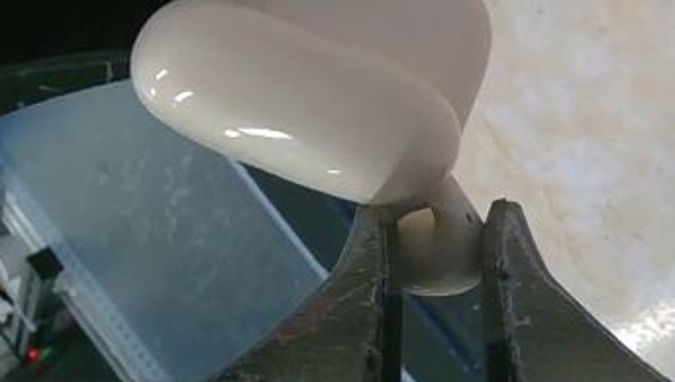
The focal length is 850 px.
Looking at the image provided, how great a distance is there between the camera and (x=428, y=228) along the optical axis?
0.431 feet

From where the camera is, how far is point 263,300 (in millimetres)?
614

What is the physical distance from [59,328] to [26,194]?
18.6 cm

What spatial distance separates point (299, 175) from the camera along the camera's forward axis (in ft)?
0.442

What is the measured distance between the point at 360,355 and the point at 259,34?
6.3cm

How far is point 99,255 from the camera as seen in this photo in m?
0.800

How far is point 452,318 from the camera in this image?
18.48 inches

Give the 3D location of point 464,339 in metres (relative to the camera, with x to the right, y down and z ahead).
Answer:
(0.070, 0.081, 0.469)

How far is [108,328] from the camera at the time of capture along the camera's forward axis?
0.880 meters

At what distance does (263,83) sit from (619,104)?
22.7 centimetres

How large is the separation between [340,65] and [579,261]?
275mm

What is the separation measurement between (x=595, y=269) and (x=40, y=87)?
0.273 m

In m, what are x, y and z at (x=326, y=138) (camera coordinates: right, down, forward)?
(-0.001, -0.008, 0.130)

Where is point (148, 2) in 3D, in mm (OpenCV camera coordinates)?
(-35, -35, 163)

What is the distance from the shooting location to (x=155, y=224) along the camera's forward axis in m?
0.683

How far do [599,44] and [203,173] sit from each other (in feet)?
1.103

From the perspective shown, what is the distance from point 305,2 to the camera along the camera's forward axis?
0.139 m

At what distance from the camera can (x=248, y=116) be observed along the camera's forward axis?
131 mm
